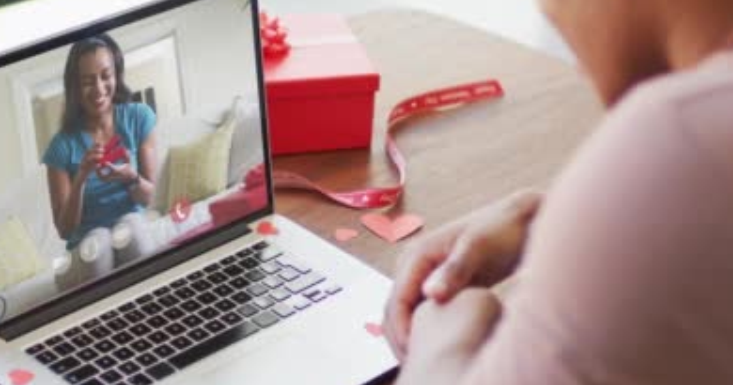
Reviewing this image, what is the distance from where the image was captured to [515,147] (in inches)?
61.2

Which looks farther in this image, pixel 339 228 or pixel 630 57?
pixel 339 228

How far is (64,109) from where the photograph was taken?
1213 millimetres

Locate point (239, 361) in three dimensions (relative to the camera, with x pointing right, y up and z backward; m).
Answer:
(-0.11, -0.14, -1.19)

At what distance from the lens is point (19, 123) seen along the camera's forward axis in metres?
1.19

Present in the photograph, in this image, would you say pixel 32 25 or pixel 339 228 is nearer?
pixel 339 228

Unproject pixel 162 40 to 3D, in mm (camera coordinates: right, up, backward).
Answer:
(-187, 140, -1283)

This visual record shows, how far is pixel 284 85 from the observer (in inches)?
59.8

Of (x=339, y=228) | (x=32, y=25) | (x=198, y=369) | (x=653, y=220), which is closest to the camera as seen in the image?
(x=653, y=220)

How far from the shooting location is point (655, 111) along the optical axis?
0.68 meters

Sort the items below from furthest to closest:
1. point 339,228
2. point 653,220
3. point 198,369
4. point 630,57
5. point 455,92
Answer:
point 455,92
point 339,228
point 198,369
point 630,57
point 653,220

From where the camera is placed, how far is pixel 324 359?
1.19 metres

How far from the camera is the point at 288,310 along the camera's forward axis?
1256 mm

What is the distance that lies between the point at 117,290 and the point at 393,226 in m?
0.29

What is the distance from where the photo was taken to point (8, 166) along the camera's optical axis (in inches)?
46.8

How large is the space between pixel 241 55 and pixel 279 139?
7.5 inches

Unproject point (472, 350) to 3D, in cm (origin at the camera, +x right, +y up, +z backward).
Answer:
(7, -10, -90)

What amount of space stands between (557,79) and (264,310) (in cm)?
60

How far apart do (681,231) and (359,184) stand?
83 centimetres

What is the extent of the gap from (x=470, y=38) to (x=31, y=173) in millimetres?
771

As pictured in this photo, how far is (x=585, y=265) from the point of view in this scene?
682mm

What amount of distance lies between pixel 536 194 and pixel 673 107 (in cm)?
46

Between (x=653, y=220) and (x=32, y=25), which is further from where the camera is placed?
(x=32, y=25)
